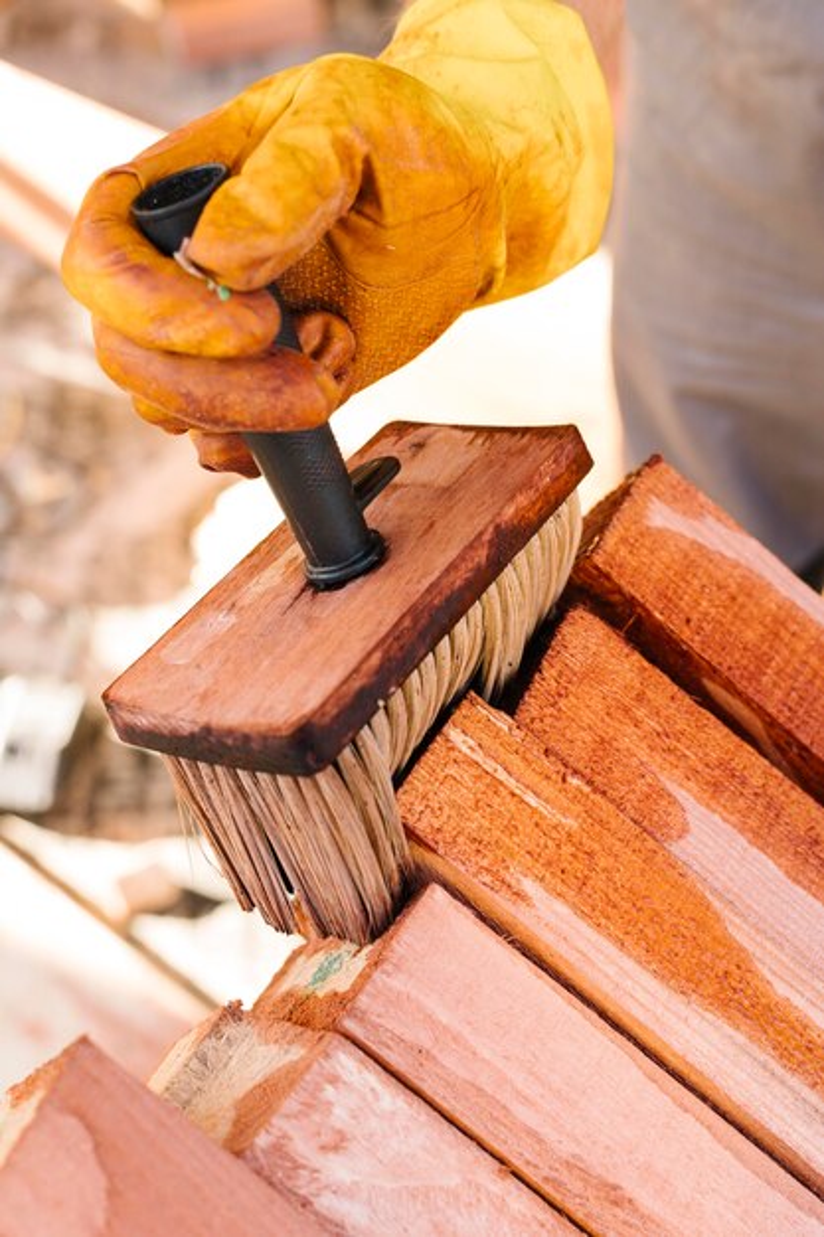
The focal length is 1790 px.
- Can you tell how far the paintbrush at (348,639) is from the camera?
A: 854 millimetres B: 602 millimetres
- B
